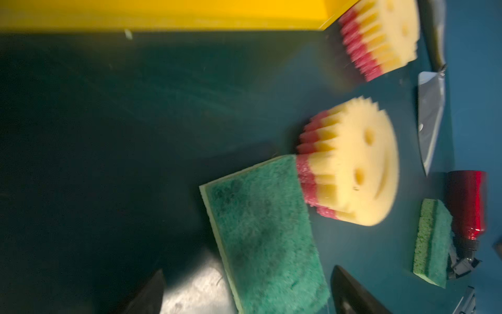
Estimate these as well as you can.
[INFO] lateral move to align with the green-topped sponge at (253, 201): 5 mm to the right
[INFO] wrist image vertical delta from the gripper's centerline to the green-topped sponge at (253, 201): 22 mm up
